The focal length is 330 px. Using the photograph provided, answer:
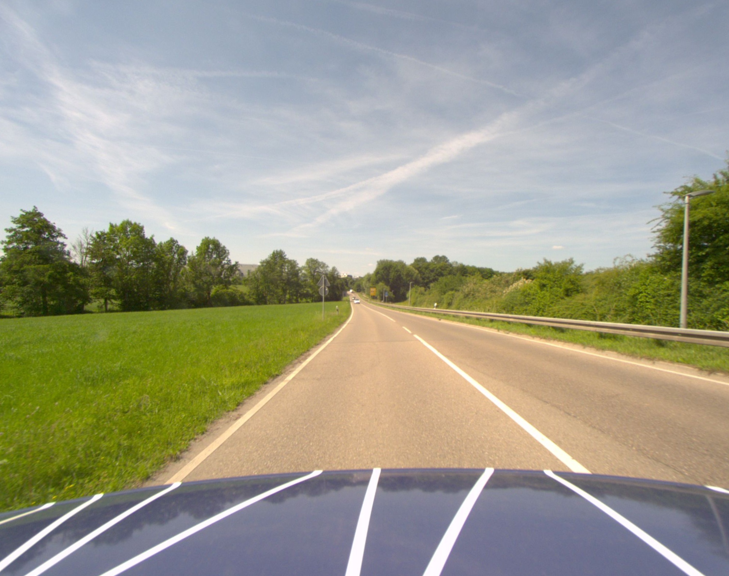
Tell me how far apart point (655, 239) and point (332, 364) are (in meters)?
12.2

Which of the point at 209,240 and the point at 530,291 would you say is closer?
the point at 530,291

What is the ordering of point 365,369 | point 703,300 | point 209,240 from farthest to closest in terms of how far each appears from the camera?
1. point 209,240
2. point 703,300
3. point 365,369

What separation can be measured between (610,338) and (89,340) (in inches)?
734

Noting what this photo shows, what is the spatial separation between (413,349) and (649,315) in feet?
33.1

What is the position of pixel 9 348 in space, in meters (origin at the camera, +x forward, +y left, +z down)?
(11.06, 11.31, 1.98)

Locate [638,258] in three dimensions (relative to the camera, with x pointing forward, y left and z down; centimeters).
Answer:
(1374, -1165, -123)

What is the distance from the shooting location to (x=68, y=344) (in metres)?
12.1

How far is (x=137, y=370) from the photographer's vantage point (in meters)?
7.78

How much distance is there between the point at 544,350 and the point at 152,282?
231ft

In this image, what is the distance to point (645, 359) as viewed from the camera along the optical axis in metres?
7.31

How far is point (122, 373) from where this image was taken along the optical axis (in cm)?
677

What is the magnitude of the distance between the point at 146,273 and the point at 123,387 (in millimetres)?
79593

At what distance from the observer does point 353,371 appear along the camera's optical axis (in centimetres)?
772

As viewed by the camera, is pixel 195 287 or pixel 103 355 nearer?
pixel 103 355

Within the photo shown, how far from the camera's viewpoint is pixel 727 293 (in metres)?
10.0

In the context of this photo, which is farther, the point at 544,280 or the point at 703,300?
the point at 544,280

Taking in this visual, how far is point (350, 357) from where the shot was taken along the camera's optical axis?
9.60 meters

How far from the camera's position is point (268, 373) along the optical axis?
730 cm

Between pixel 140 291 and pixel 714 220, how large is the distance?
79.4 metres

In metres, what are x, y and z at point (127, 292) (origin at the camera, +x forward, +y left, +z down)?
(64.34, 44.17, 0.97)

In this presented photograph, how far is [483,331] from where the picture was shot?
52.2ft

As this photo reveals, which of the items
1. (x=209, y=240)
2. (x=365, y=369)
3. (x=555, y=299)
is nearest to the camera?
(x=365, y=369)
